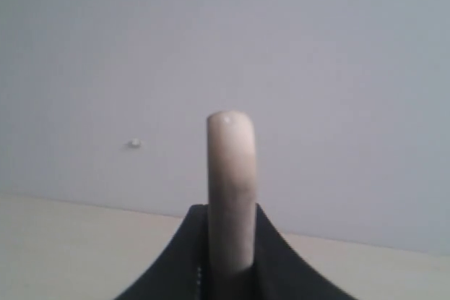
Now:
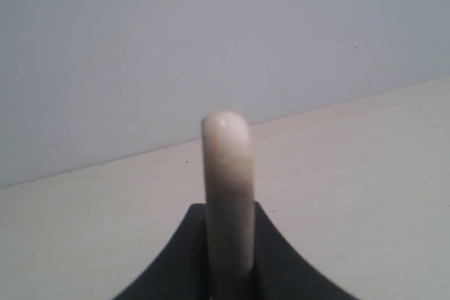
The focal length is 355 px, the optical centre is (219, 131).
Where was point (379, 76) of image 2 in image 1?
out of view
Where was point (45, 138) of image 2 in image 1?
[175, 188]
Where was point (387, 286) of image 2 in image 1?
out of view
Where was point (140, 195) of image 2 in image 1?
hidden
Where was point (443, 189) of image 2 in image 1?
out of view
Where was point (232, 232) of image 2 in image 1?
moved
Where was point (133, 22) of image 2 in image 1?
[289, 126]
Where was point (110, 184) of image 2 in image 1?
hidden
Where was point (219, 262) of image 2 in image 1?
on the gripper
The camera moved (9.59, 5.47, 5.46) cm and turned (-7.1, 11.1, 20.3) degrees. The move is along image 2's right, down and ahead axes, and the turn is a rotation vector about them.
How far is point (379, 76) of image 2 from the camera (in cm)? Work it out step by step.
In image 1: out of view, so can't triangulate
Depth ≈ 53.1 cm
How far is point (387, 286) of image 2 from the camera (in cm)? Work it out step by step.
In image 1: out of view, so can't triangulate
Depth ≈ 25.0 cm
